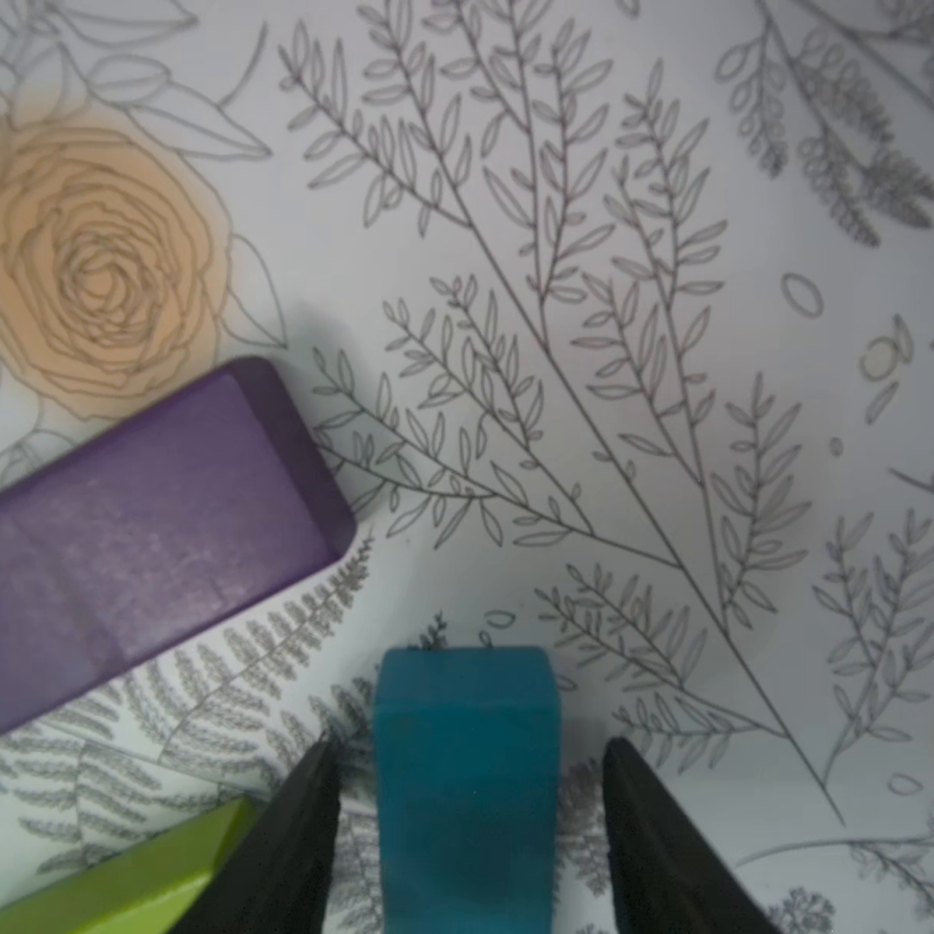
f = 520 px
The horizontal and vertical correction to target the purple block at (112, 542) is 49 mm to the left and 47 mm up.
